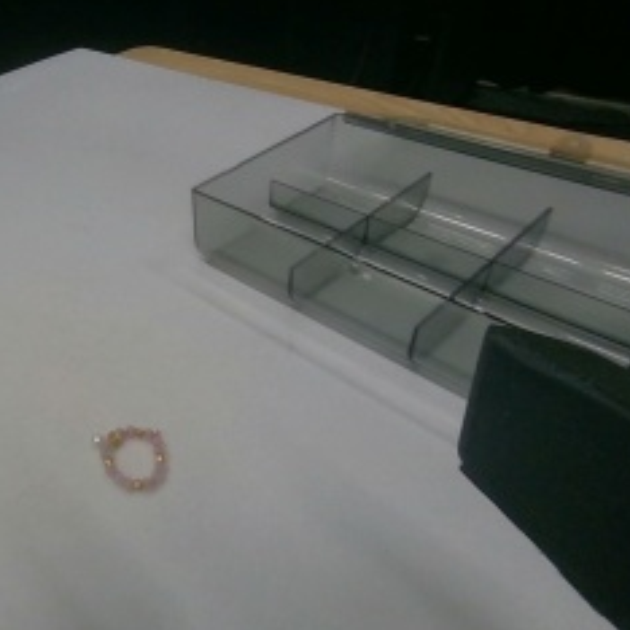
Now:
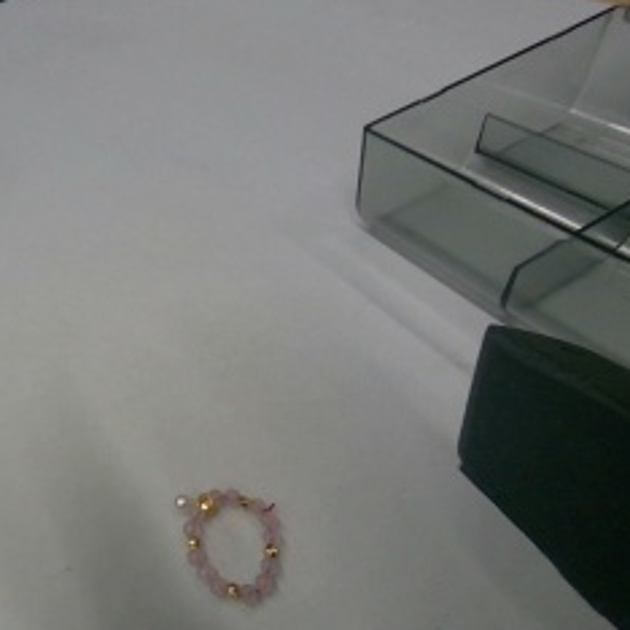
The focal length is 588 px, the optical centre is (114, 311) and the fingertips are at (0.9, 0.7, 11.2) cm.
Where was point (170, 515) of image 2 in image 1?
[91, 448]
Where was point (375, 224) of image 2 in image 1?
[212, 257]
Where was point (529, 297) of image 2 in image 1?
[306, 290]
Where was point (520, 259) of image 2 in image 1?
[292, 264]
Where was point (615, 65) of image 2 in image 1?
[346, 150]
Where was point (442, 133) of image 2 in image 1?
[246, 193]
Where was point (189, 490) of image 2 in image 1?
[101, 431]
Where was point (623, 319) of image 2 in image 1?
[367, 300]
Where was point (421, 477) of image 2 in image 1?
[252, 403]
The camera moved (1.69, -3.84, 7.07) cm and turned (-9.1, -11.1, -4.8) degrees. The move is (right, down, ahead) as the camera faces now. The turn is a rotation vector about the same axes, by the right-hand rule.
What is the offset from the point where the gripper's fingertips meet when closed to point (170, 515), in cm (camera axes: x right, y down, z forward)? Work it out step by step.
Match in image 1: (91, 448)
Lens distortion: small
Corrected for the turn = (91, 448) rotated by (9.1, 11.1, 4.8) degrees = (198, 355)
Disparity in y = 355 - 515 = -160 px
Pixels from centre = 355 - 311 = 44 px
Depth = (focal length * move down - pixels from centre * move ahead) / disparity = (588 * (-3.84) - 44 * 7.07) / (-160) = (-2257.92 - 311.08) / (-160) = -2569 / (-160) = 16.1 cm
Right of the camera = (x - centre x) * depth / focal length = (170 - 114) * 16.1 / 588 = 1.5 cm
Down from the camera = (y - centre y) * depth / focal length = (515 - 311) * 16.1 / 588 = 5.6 cm
From the fingertips = (right, down, depth) - fingertips = (1.5, 5.6, 16.1) - (0.9, 0.7, 11.2) = (0.6, 4.9, 4.9) cm
Would the fingertips close on that exact spot? no
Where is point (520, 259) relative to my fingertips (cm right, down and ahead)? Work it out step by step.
Match in image 1: (292, 264)
Lens distortion: small
Corrected for the turn = (292, 264) rotated by (9.1, 11.1, 4.8) degrees = (440, 182)
Disparity in x = 440 - 520 = -80 px
Pixels from centre = 440 - 114 = 326 px
Depth = (focal length * move right - pixels from centre * move ahead) / disparity = (588 * 1.69 - 326 * 7.07) / (-80) = (993.72 - 2304.82) / (-80) = -1311.1 / (-80) = 16.4 cm
Right of the camera ≈ 11.5 cm
Down from the camera ≈ -1.5 cm
From the fingertips = (right, down, depth) - fingertips = (11.5, -1.5, 16.4) - (0.9, 0.7, 11.2) = (10.6, -2.2, 5.2) cm
Would the fingertips close on that exact spot? no
